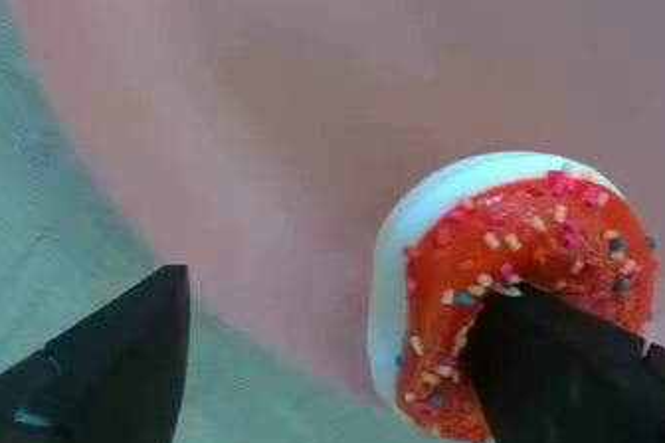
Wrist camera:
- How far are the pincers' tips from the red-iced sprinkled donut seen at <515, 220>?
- 3.3 centimetres
